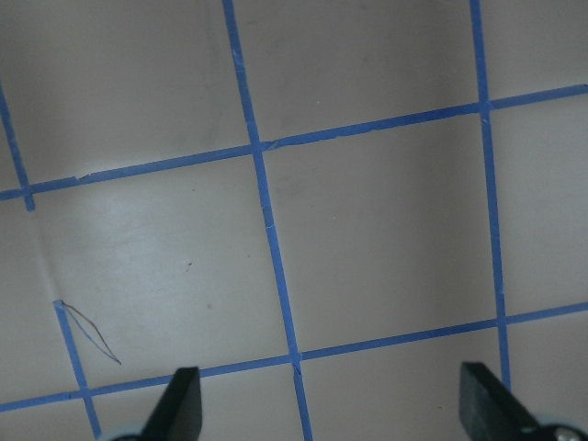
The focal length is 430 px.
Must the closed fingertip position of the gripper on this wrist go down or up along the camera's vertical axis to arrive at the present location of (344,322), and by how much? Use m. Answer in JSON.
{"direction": "down", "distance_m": 0.057}

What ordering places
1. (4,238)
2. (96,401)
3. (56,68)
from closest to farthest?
(56,68)
(4,238)
(96,401)

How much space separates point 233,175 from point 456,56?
0.838ft

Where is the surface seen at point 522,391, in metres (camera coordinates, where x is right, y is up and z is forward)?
(0.268, -0.203, 0.503)

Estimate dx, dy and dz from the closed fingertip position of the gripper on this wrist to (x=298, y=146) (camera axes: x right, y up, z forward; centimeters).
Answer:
(-0.9, 13.4, 28.3)

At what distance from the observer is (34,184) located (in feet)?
1.464

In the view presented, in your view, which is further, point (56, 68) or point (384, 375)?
point (384, 375)

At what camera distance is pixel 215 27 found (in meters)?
0.419

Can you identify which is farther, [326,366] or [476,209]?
[326,366]

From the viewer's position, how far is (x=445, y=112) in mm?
439

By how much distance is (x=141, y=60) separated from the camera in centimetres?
42.4

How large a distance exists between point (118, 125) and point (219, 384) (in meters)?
0.307

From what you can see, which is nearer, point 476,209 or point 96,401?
point 476,209

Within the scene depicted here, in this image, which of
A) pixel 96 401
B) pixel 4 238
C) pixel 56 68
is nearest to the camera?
pixel 56 68

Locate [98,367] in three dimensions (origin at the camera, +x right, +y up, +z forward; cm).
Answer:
(-22.6, -16.9, 48.9)

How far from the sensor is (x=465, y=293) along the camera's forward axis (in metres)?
0.478

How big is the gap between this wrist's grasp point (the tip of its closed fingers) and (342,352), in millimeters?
345

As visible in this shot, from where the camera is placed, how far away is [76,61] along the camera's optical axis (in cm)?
42.3

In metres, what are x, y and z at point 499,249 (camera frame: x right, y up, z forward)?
(0.223, -0.032, 0.468)

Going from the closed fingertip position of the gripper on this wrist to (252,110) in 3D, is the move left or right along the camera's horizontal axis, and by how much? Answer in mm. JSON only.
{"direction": "left", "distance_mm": 56}

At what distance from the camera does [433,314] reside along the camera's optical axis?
1.582 feet

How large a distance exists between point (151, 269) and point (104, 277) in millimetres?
52

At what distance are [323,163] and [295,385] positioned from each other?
258 millimetres

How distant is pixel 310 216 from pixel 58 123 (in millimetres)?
275

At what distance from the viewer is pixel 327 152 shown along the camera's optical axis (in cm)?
44.5

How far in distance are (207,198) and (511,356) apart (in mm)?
390

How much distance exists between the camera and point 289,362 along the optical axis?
491 mm
